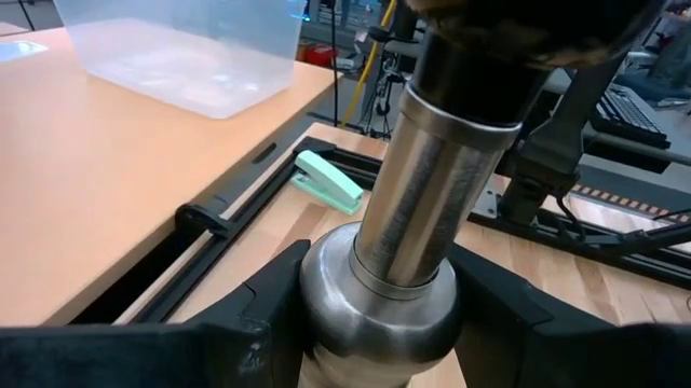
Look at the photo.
(1) side-to-side offset of the silver lamp stand near <416, 233> from fingertips
I need it in cm. Format: JSON Count right as positive.
Solution: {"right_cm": 0.3}
(2) For the gripper to line up with the silver lamp stand near <416, 233>, what vertical move in the gripper's own frame is needed? I need it in cm. Format: JSON Use signs: + is up.
Solution: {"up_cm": 2.5}
